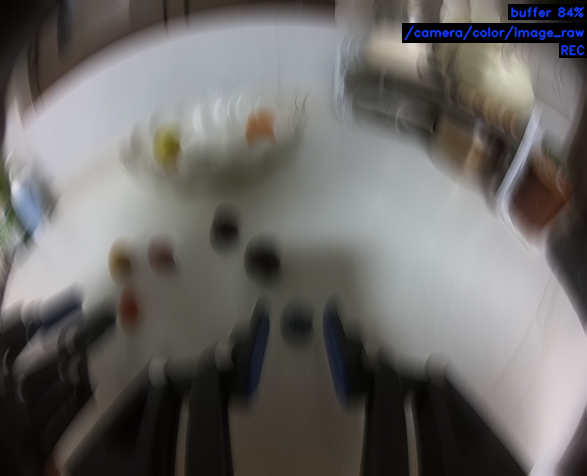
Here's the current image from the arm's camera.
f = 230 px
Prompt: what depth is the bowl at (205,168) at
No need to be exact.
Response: 21cm.

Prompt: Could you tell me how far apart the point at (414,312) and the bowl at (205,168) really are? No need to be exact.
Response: Around 24cm, point to point.

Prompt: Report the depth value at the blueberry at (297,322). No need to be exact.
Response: Approximately 15cm.

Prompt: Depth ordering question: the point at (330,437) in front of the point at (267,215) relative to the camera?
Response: Yes.

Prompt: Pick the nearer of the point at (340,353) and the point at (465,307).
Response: That would be the point at (340,353).

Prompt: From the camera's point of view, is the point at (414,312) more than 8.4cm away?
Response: Yes.

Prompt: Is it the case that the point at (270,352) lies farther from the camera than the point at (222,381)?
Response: Yes.

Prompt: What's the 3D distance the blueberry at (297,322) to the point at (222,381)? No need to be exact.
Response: That's roughly 9cm.

